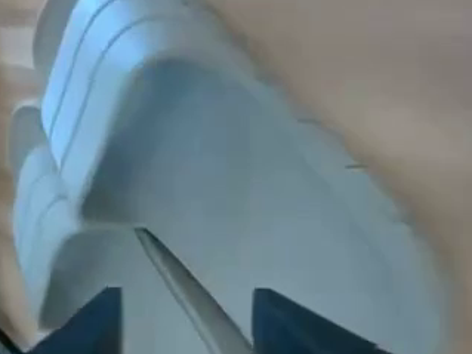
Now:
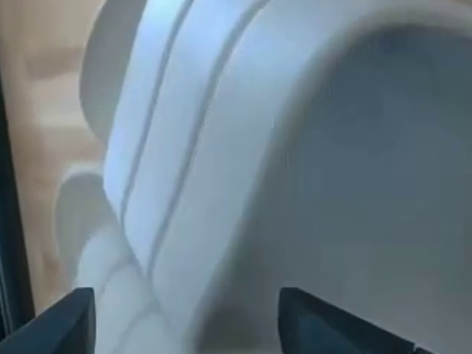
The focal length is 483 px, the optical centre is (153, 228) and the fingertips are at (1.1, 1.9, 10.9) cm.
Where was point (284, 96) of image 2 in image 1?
[120, 86]
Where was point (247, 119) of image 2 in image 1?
[105, 95]
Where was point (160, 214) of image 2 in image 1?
[66, 141]
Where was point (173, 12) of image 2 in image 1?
[88, 17]
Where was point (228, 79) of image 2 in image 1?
[104, 70]
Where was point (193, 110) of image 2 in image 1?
[88, 82]
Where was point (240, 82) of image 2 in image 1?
[109, 73]
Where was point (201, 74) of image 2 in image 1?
[92, 62]
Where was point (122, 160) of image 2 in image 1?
[52, 103]
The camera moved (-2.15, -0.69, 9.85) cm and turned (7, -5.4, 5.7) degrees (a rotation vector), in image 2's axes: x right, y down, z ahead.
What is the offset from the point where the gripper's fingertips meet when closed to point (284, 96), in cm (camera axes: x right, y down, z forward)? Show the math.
Match in image 1: (120, 86)
Lens distortion: small
With the camera's turn undone = (120, 86) rotated by (-7, 5.4, -5.7) degrees = (155, 150)
Parallax in x = 155 - 284 = -129 px
Pixels from centre = 155 - 153 = 2 px
Depth = (focal length × move right - pixels from centre × move ahead) / parallax = (483 × (-2.15) - 2 × 9.85) / (-129) = (-1038.45 - 19.7) / (-129) = -1058.15 / (-129) = 8.2 cm
Right of the camera = (x - centre x) × depth / focal length = (284 - 153) × 8.2 / 483 = 2.2 cm
Down from the camera = (y - centre y) × depth / focal length = (96 - 228) × 8.2 / 483 = -2.2 cm
Offset = (right, down, depth) - fingertips = (2.2, -2.2, 8.2) - (1.1, 1.9, 10.9) = (1.1, -4.1, -2.7) cm
Would the fingertips close on that exact spot? no
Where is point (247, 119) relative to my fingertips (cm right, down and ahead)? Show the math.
Match in image 1: (105, 95)
Lens distortion: small
With the camera's turn undone = (105, 95) rotated by (-7, 5.4, -5.7) degrees = (142, 160)
Parallax in x = 142 - 247 = -105 px
Pixels from centre = 142 - 153 = -11 px
Depth = (focal length × move right - pixels from centre × move ahead) / parallax = (483 × (-2.15) - (-11) × 9.85) / (-105) = (-1038.45 - (-108.35)) / (-105) = -930.1 / (-105) = 8.9 cm
Right of the camera = (x - centre x) × depth / focal length = (247 - 153) × 8.9 / 483 = 1.7 cm
Down from the camera = (y - centre y) × depth / focal length = (119 - 228) × 8.9 / 483 = -2.0 cm
Offset = (right, down, depth) - fingertips = (1.7, -2.0, 8.9) - (1.1, 1.9, 10.9) = (0.6, -3.9, -2.0) cm
Would the fingertips close on that exact spot? no
